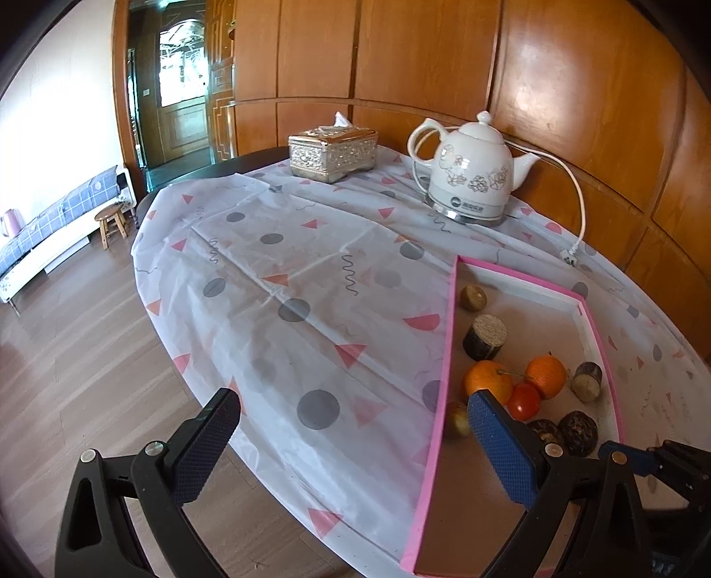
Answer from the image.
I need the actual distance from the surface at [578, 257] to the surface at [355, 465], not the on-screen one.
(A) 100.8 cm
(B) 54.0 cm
(B)
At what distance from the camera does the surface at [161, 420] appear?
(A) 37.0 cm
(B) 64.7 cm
(B)
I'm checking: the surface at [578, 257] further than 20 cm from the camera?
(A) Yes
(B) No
(A)
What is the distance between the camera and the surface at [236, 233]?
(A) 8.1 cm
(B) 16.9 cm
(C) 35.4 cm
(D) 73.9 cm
(C)
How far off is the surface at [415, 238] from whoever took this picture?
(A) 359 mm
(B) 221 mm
(A)
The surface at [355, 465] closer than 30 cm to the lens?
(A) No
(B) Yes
(B)
